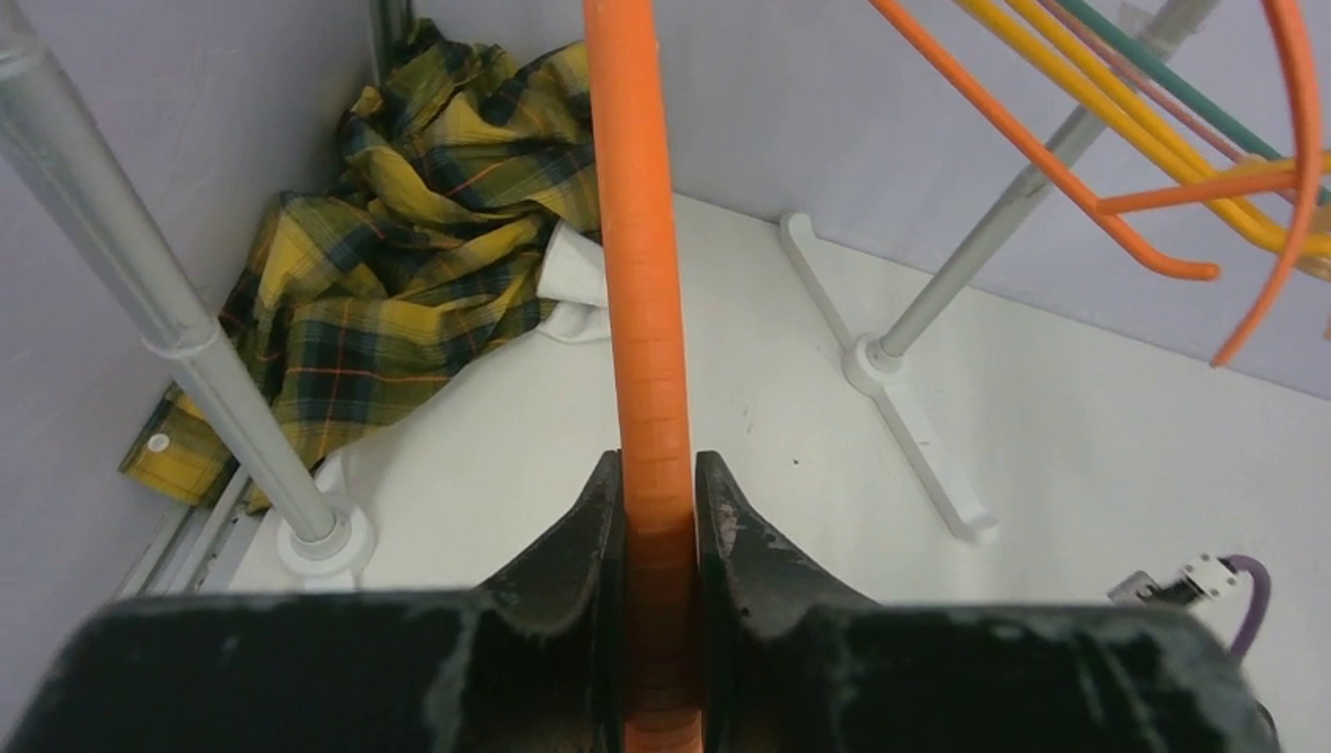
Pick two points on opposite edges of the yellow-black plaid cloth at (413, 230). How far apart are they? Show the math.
True span ~ 21.2 cm
Endpoints: (344, 175), (533, 326)
Span in the image = sqrt((533 - 344)**2 + (326 - 175)**2) = 242 px
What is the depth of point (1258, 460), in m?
0.724
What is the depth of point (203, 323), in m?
0.247
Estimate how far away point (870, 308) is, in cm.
69.6
